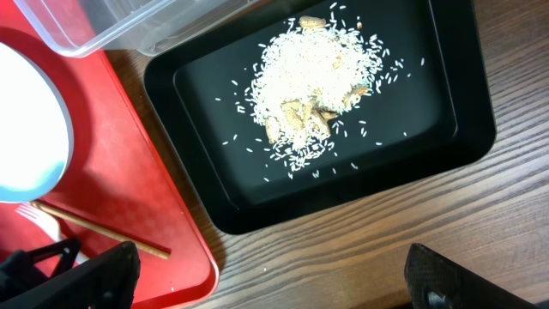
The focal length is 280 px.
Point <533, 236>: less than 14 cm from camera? No
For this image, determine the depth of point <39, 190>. ~31.2 cm
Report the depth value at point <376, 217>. ~30.8 cm
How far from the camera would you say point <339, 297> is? ~34.4 cm
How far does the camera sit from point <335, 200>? ~28.2 cm
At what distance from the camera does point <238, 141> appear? ~29.3 cm
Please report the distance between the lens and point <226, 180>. ~30.9 cm
